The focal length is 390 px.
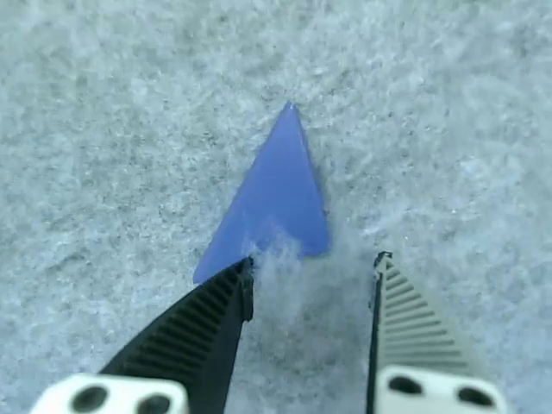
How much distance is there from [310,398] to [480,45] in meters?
0.14

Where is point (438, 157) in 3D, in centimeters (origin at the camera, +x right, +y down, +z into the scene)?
(4.8, -1.5, 11.7)

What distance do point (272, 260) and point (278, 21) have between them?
0.07 m

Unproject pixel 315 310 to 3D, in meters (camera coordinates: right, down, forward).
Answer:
(0.014, 0.038, 0.142)

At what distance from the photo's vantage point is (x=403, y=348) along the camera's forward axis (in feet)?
0.28

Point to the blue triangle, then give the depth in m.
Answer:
[275, 203], 0.116 m

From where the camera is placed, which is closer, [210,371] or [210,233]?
[210,371]

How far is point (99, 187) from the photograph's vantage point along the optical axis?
119 mm

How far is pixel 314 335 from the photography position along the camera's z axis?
14.7cm

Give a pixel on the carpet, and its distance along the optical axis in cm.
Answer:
(103, 130), 11.1 cm

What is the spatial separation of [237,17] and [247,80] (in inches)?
0.60

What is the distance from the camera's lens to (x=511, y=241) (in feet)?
0.43

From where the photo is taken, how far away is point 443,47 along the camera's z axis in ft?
0.34

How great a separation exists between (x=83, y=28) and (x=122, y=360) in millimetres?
81

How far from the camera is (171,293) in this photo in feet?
0.45

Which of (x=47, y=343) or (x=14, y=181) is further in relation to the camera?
(x=47, y=343)

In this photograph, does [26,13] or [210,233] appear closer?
[26,13]

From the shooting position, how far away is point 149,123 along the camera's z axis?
0.361 ft

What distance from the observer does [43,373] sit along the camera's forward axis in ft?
0.51
